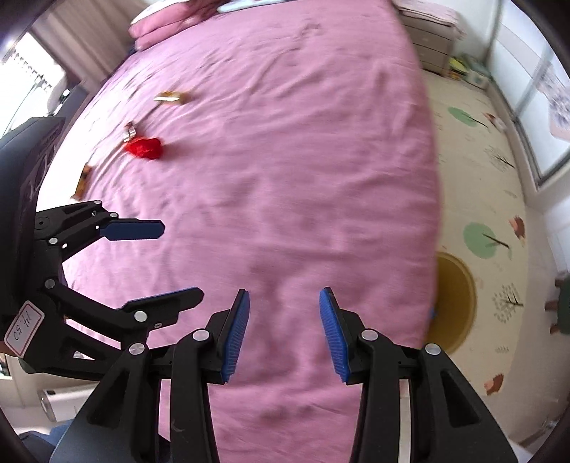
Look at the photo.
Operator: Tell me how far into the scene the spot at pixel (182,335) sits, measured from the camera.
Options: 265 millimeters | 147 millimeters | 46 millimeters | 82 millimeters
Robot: 265 millimeters
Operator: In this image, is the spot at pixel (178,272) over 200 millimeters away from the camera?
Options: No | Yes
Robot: Yes
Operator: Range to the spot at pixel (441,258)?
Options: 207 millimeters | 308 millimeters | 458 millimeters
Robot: 458 millimeters
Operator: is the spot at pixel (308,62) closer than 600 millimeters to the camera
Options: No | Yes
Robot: Yes
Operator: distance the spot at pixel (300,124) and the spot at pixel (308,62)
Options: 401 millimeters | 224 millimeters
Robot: 224 millimeters
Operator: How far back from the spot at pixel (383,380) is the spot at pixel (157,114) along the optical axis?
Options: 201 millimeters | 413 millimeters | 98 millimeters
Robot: 413 millimeters
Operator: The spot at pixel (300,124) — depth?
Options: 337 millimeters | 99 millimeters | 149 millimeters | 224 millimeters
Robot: 337 millimeters
